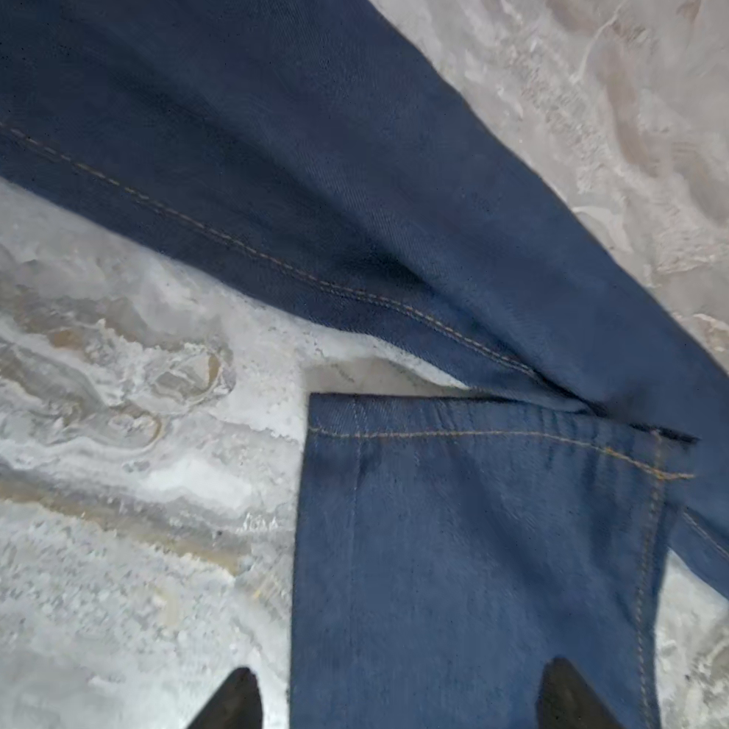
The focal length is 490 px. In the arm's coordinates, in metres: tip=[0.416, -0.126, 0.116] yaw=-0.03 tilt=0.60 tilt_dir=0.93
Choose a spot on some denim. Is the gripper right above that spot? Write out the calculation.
Denim: at (200, 96)
Where the gripper would land: (307, 552)
Error right in the image: about -0.037 m
Error up in the image: about 0.148 m
Image right, in the arm's axes = (cos(yaw), sin(yaw)) = (cos(-0.03), sin(-0.03)) = (1.000, -0.030)
Image up, in the arm's axes = (-sin(yaw), cos(yaw)) = (0.030, 1.000)
Move = error right * image right + error up * image up = -0.037 * (1.000, -0.030) + 0.148 * (0.030, 1.000) = (-0.033, 0.149) m
New position = tip + move = (0.416, -0.126) + (-0.033, 0.149) = (0.383, 0.023) m
Length of the move = sqrt((-0.033)^2 + 0.149^2) = 0.153 m
Lined up (within 0.02 m)? 0.153 >= 0.02, so no
